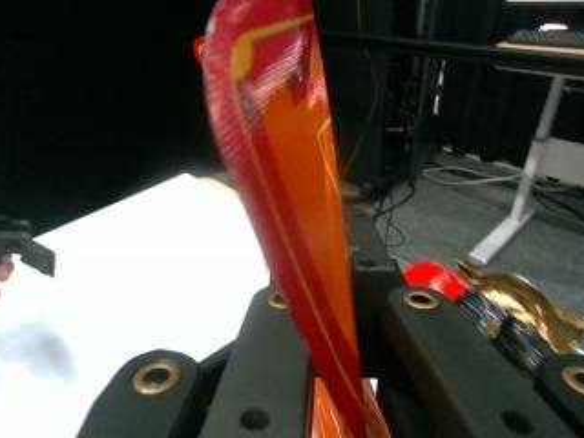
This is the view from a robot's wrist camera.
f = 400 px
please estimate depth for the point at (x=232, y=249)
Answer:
roughly 61.4 cm
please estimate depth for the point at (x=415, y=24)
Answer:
roughly 178.2 cm
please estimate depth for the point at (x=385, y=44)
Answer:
roughly 113.8 cm
